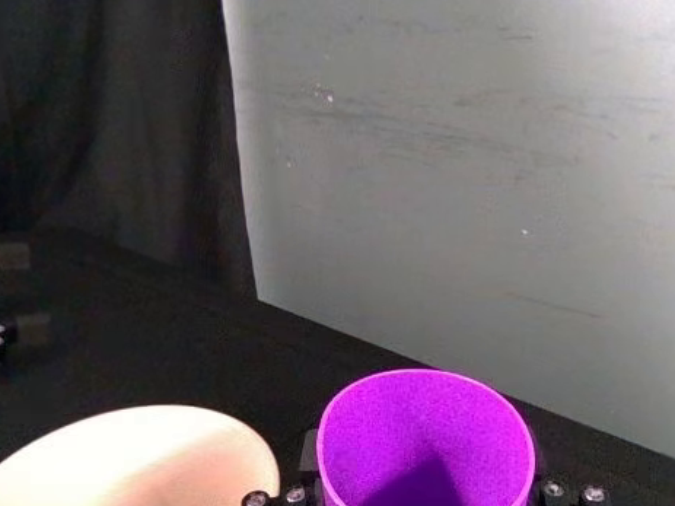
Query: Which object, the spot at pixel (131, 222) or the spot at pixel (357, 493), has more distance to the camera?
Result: The spot at pixel (131, 222).
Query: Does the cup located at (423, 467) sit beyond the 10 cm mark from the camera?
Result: Yes.
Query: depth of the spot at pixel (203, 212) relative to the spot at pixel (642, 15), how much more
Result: 36.2 cm.
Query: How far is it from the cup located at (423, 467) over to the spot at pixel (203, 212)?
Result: 81.2 cm.
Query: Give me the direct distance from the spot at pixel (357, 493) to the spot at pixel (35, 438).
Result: 35.4 cm.
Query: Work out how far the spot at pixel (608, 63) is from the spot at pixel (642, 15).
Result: 5.7 cm.
